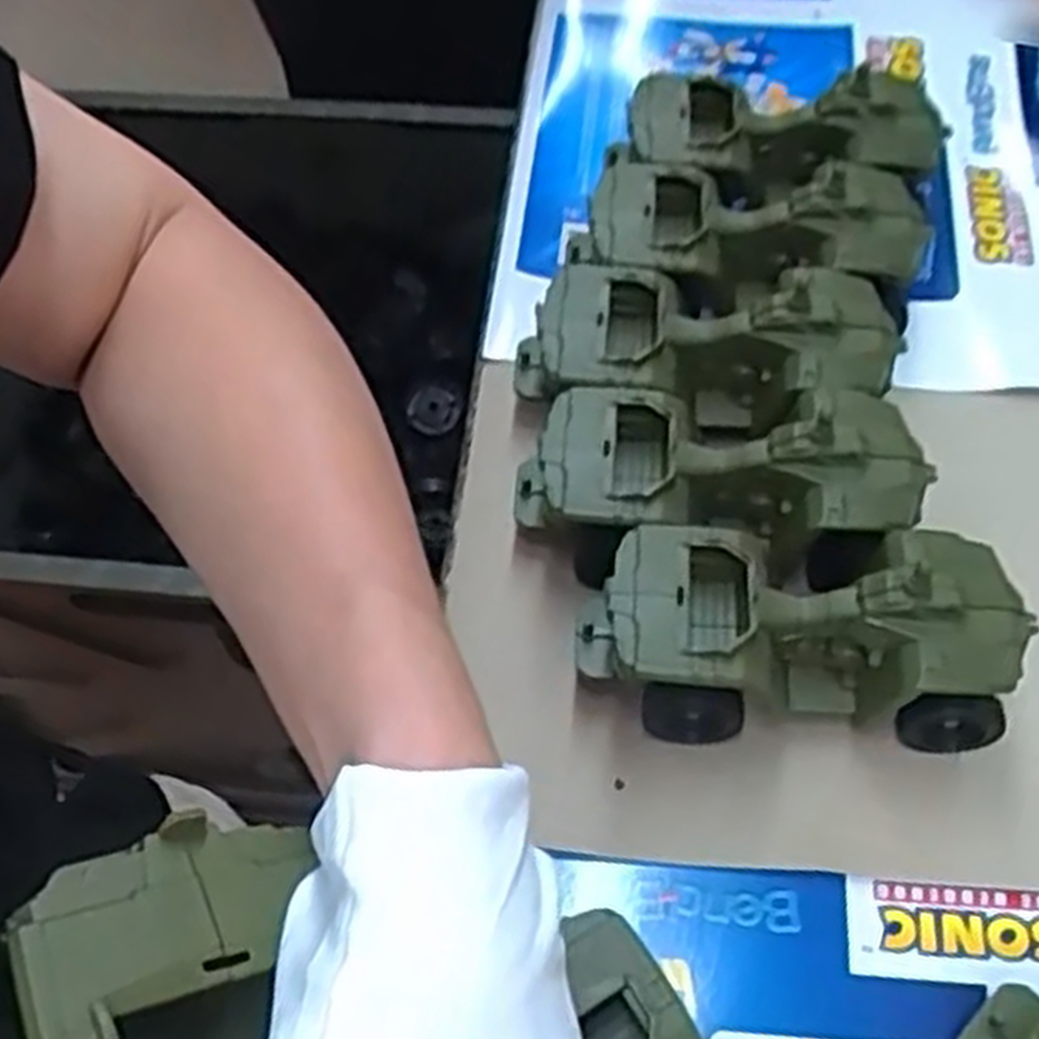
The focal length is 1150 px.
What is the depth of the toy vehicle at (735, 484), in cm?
56.0
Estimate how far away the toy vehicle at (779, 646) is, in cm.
51.5
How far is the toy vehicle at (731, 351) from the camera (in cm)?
60.1
